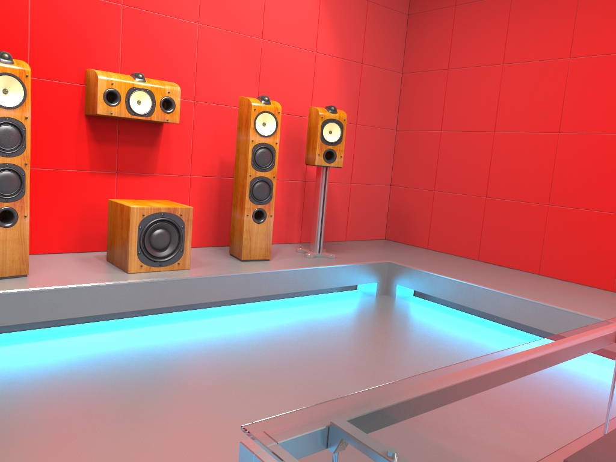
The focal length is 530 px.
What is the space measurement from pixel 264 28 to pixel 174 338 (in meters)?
2.33

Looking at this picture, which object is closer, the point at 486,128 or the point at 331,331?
the point at 331,331

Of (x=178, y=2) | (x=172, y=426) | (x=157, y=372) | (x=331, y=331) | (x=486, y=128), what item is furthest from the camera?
(x=486, y=128)

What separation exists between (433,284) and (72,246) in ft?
7.52

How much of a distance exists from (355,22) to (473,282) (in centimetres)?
233

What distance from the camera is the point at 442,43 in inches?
174

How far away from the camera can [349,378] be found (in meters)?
2.34

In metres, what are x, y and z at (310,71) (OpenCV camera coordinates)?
(0.02, -1.23, 4.12)

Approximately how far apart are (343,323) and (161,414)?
1.44 metres

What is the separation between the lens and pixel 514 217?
3.94 meters

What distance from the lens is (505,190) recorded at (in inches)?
157

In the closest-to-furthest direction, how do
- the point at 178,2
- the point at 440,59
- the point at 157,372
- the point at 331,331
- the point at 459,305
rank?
the point at 157,372 → the point at 331,331 → the point at 178,2 → the point at 459,305 → the point at 440,59

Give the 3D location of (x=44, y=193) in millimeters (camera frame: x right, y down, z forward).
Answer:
(-1522, -217, 3085)

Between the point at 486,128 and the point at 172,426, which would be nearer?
the point at 172,426

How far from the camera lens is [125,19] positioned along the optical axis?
3.21m

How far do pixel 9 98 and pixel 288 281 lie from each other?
176 centimetres

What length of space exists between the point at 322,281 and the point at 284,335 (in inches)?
28.9

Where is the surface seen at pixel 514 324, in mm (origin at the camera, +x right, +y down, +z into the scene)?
(1279, 581, 3312)

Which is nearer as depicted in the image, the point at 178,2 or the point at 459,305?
the point at 178,2

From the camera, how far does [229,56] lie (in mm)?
3677

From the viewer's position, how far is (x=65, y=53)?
9.97ft

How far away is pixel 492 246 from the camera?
13.4 feet

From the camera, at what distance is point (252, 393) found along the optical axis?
211 cm
